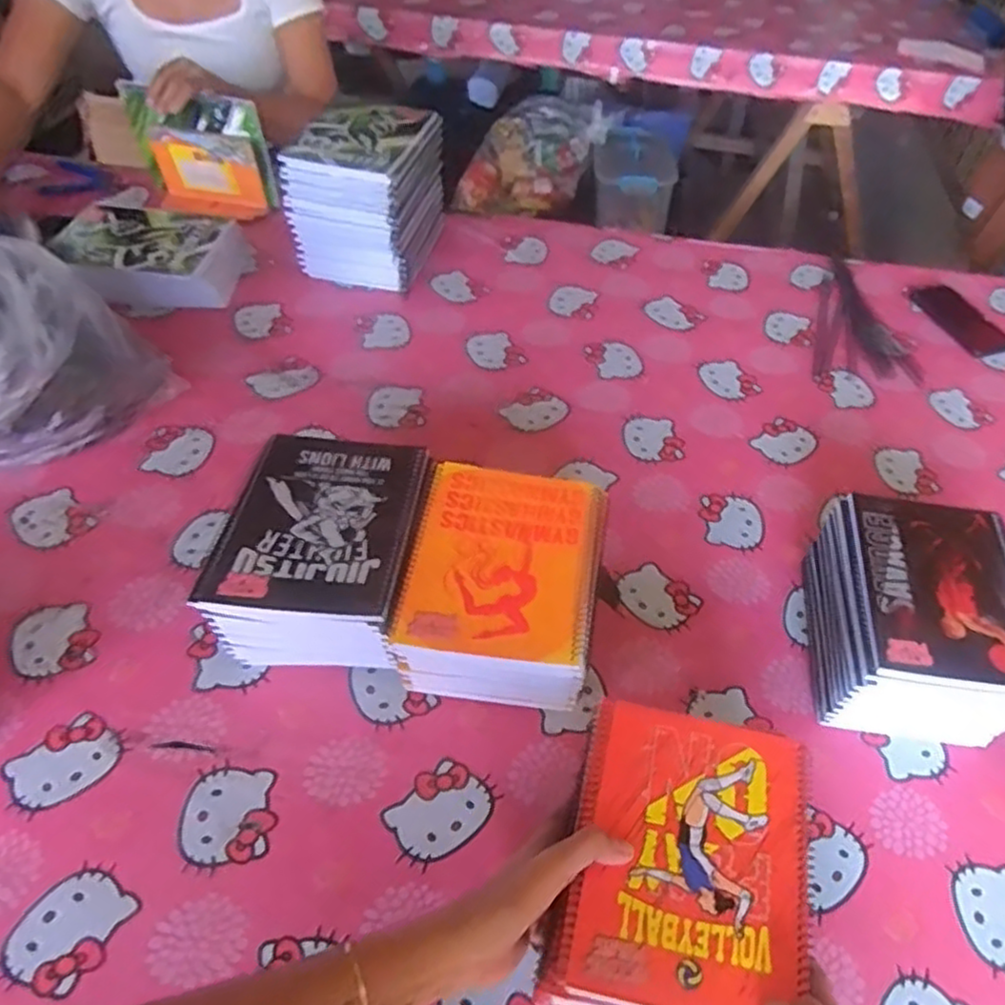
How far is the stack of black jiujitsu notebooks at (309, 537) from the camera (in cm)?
66.1
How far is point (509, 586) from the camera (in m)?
0.59
